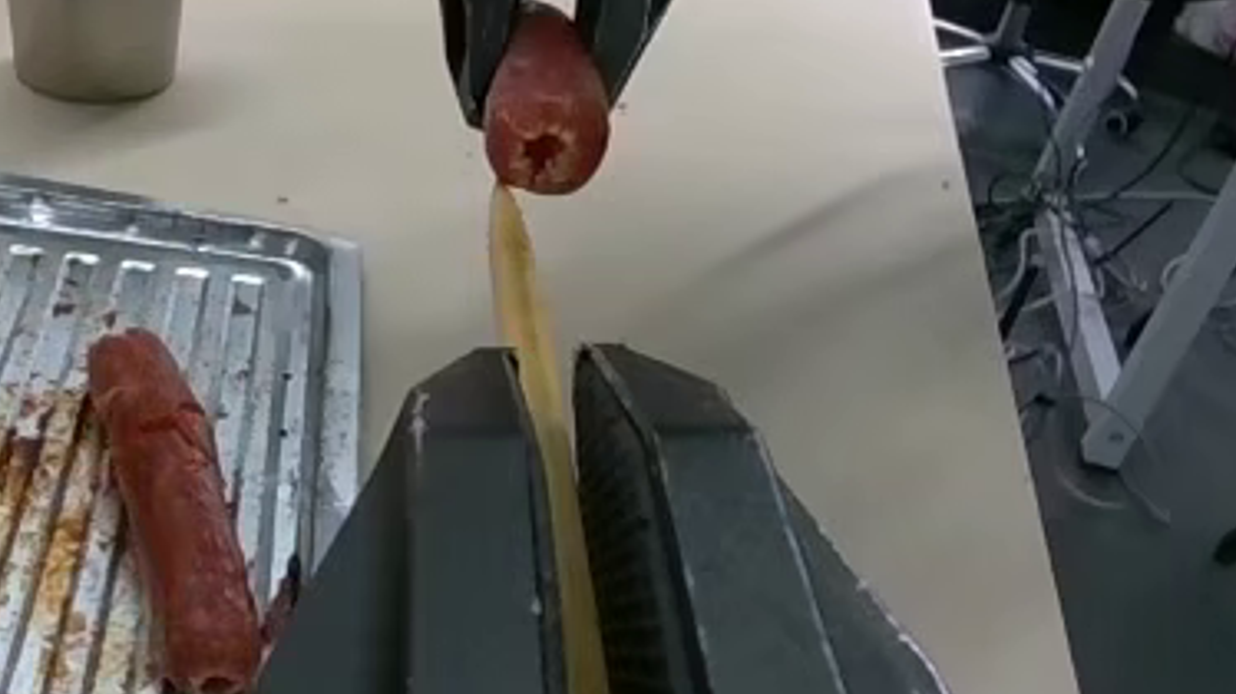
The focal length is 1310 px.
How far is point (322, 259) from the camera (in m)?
0.320
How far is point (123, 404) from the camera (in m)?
0.249
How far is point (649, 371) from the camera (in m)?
0.087
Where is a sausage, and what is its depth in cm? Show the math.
Location: (166, 464)
Edges: (132, 527), (225, 502)
Apparent size = sqrt((225 - 132)**2 + (527 - 502)**2) = 96 px
Physical size ~ 1.6 cm
Depth = focal length * physical size / apparent size = 1310 * 1.6 / 96 = 21.8 cm
